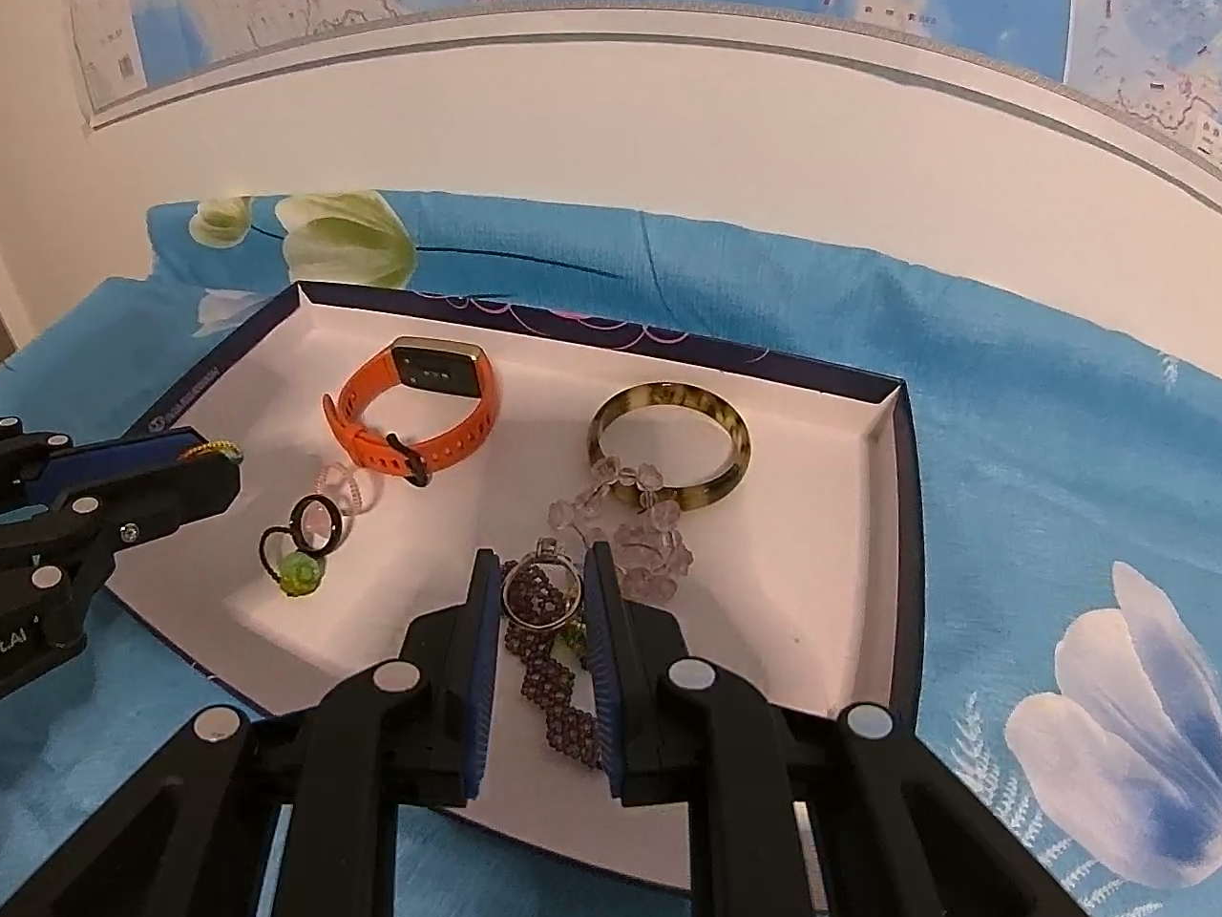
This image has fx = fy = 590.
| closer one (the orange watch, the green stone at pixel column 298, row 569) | The green stone. |
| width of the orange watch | 6.7 centimetres. |
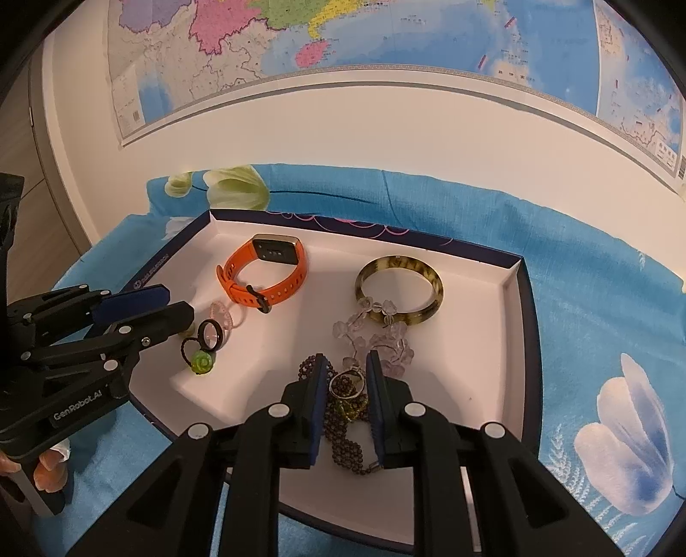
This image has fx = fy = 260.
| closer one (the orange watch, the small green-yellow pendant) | The small green-yellow pendant. |
